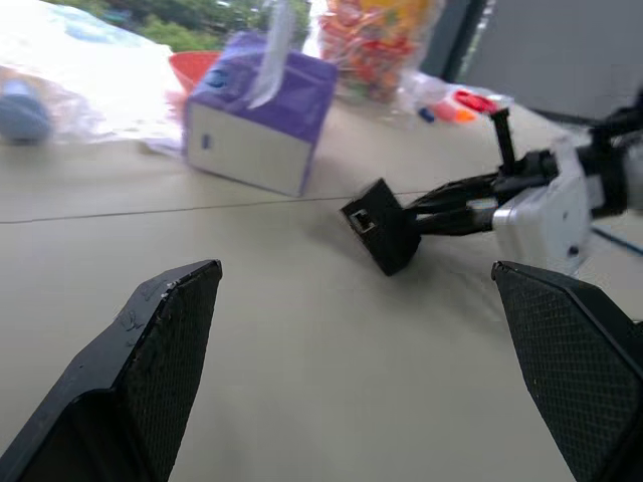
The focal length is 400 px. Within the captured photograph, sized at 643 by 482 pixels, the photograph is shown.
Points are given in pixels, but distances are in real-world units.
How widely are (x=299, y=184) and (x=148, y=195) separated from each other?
0.103 metres

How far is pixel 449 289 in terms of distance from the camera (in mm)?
251

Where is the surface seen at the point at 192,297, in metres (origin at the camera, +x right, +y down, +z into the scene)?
(-0.027, 0.011, 0.081)

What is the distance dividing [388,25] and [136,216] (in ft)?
1.179

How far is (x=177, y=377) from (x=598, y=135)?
24.0 cm

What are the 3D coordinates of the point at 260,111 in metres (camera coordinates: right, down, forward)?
(-0.041, -0.086, 0.258)

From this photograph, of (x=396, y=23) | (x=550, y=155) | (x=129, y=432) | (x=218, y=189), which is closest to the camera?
(x=129, y=432)

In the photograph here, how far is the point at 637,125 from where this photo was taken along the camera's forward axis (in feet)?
0.661

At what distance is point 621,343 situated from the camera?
0.196ft

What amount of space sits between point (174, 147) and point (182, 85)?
7.5 cm

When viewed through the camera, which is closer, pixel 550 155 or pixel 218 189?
pixel 550 155

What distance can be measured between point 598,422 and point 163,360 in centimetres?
7.2

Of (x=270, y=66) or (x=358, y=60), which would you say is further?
(x=358, y=60)

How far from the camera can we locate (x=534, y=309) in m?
0.082

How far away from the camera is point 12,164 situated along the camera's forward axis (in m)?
0.249

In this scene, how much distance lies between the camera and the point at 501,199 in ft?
0.717

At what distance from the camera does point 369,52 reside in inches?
18.04

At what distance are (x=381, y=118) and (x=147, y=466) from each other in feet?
1.510

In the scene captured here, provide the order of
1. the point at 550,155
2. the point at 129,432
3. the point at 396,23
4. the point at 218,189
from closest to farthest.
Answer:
the point at 129,432
the point at 550,155
the point at 218,189
the point at 396,23

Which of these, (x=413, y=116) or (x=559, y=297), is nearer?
(x=559, y=297)

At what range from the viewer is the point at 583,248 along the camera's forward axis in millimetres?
193

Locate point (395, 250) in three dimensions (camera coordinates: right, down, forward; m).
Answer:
(0.046, 0.005, 0.249)

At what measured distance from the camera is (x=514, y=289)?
0.093m
